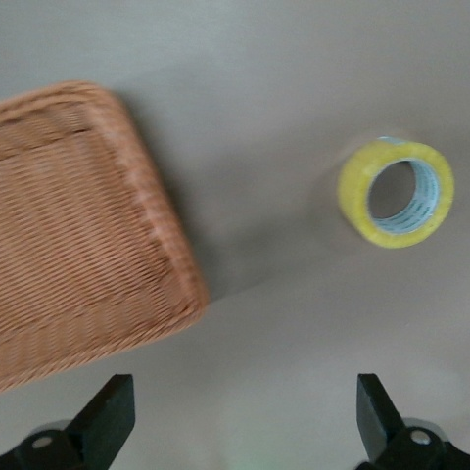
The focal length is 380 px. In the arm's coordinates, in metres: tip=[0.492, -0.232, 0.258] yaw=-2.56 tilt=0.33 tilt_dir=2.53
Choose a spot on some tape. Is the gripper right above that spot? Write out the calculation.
Tape: pixel (405, 229)
Going straight down, the gripper lands at: (228, 205)
Offset right in the image ~ 0.189 m
Offset up in the image ~ -0.032 m
Image right, in the arm's axes = (cos(yaw), sin(yaw)) = (cos(-2.56), sin(-2.56)) = (-0.836, -0.549)
Image up, in the arm's axes = (-sin(yaw), cos(yaw)) = (0.549, -0.836)
Move = offset right * image right + offset up * image up = 0.189 * (-0.836, -0.549) + (-0.032) * (0.549, -0.836) = (-0.176, -0.077) m
Goal = tip + move = (0.492, -0.232) + (-0.176, -0.077) = (0.316, -0.309) m
Distance to move = sqrt((-0.176)**2 + (-0.077)**2) = 0.192 m
Lined up (within 0.02 m)? 0.192 >= 0.02, so no
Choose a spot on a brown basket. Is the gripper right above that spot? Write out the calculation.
Brown basket: pixel (76, 273)
Going straight down, the gripper lands at: (228, 205)
Offset right in the image ~ -0.163 m
Offset up in the image ~ -0.063 m
Image right, in the arm's axes = (cos(yaw), sin(yaw)) = (cos(-2.56), sin(-2.56)) = (-0.836, -0.549)
Image up, in the arm's axes = (-sin(yaw), cos(yaw)) = (0.549, -0.836)
Move = offset right * image right + offset up * image up = -0.163 * (-0.836, -0.549) + (-0.063) * (0.549, -0.836) = (0.102, 0.142) m
Goal = tip + move = (0.492, -0.232) + (0.102, 0.142) = (0.594, -0.090) m
Distance to move = sqrt(0.102**2 + 0.142**2) = 0.175 m
Lined up (within 0.02 m)? 0.175 >= 0.02, so no
